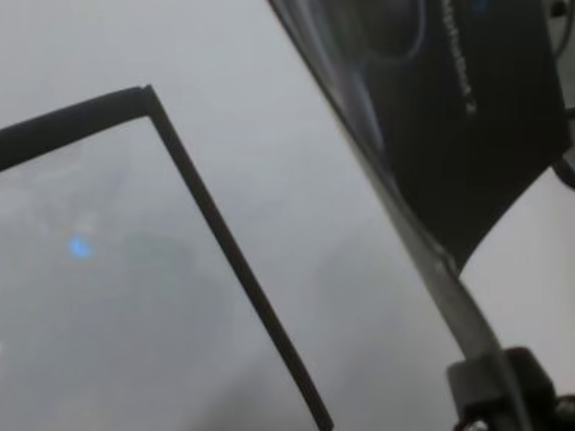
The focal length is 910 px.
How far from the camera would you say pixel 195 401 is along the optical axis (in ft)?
1.377

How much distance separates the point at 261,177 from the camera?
551mm

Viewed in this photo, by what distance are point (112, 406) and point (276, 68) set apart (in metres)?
0.313

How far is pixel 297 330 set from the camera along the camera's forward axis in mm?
516

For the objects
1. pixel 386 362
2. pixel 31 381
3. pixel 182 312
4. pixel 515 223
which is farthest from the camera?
pixel 515 223

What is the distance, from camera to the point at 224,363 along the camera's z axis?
1.473ft

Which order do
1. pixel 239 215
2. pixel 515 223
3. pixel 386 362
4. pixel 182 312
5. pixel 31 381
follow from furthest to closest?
pixel 515 223 > pixel 386 362 > pixel 239 215 > pixel 182 312 > pixel 31 381

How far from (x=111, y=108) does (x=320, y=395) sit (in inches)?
7.70

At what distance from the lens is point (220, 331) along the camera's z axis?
1.494 feet

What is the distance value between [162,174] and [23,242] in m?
0.111

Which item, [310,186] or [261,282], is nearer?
[261,282]

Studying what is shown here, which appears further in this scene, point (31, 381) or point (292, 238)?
point (292, 238)

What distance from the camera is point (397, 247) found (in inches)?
26.91

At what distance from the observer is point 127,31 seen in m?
0.490

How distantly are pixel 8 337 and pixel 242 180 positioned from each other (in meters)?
0.213

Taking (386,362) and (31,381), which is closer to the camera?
(31,381)

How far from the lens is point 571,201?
1277 millimetres

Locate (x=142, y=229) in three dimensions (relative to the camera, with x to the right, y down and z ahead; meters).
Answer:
(-0.069, 0.007, 0.435)

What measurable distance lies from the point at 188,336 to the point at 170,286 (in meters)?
0.025

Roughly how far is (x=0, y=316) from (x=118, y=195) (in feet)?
0.334

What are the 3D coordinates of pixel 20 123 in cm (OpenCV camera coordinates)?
(-11.5, -4.0, 39.4)

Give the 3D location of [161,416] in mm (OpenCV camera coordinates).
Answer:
(-55, 88, 397)

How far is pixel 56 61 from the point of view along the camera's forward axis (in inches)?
16.91
